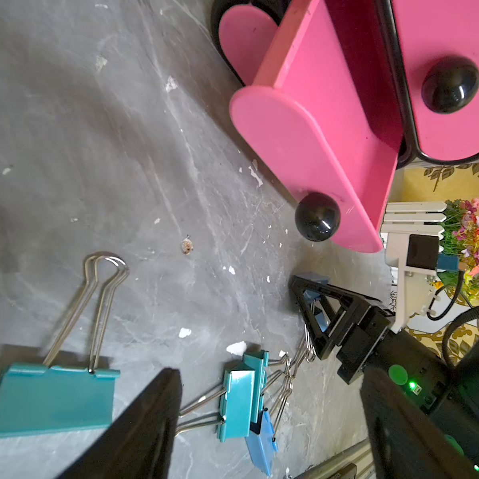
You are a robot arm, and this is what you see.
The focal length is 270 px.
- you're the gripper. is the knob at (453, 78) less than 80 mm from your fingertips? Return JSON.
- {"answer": false}
